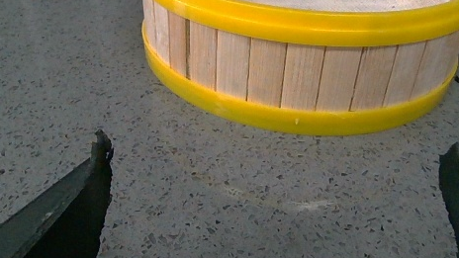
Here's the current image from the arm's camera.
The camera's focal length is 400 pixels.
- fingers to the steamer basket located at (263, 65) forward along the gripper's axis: 9.0 centimetres
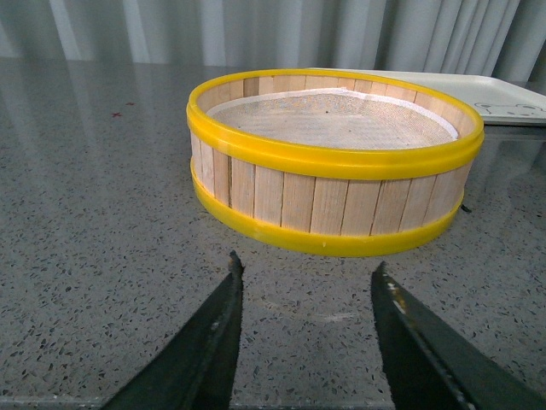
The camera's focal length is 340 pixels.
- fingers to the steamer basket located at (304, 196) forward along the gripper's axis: 8.8 centimetres
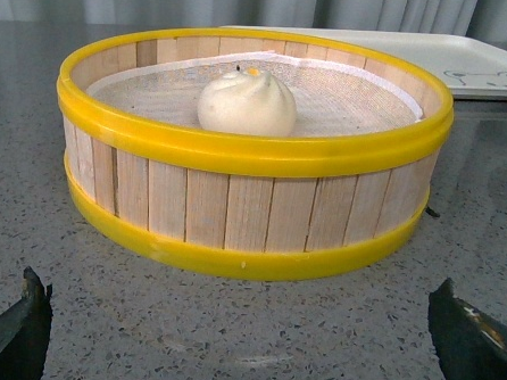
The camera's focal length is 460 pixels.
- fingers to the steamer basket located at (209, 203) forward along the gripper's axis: 8.4 centimetres
